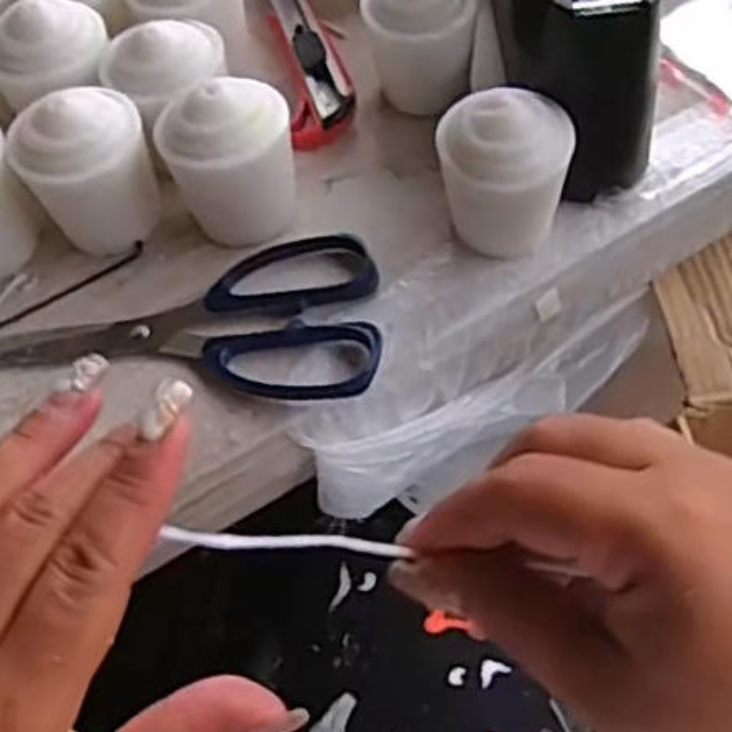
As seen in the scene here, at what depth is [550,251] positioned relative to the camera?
42.7 cm

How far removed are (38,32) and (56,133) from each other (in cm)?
7.0

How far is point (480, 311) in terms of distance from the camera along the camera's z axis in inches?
16.54

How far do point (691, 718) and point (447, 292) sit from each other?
0.254 metres

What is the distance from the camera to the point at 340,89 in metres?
0.482

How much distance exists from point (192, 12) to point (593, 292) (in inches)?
9.38

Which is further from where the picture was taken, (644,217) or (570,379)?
(570,379)

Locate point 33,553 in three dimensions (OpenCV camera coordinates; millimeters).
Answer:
(-75, 42, 224)

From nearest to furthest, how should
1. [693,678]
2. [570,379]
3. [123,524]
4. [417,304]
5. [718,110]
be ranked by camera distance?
[693,678], [123,524], [417,304], [718,110], [570,379]

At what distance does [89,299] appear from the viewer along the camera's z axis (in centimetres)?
44.4

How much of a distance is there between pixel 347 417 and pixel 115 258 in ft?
0.459

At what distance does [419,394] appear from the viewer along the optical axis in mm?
422

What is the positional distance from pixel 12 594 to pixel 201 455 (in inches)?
6.98

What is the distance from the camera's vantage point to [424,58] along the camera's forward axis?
17.70 inches

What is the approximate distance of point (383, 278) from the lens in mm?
430

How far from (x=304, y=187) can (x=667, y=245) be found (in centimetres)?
18.1

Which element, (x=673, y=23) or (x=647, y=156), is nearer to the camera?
(x=647, y=156)

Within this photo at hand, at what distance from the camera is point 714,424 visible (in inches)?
20.07

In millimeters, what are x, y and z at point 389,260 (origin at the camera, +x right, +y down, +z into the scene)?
(11, -49, 435)

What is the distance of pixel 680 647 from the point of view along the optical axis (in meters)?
0.192

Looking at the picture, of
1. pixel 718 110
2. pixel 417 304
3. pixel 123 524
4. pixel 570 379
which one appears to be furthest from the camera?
pixel 570 379

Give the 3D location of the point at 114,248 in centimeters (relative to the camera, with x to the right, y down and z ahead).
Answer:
(-11.7, -5.5, 45.2)

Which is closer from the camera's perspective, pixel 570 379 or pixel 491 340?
pixel 491 340
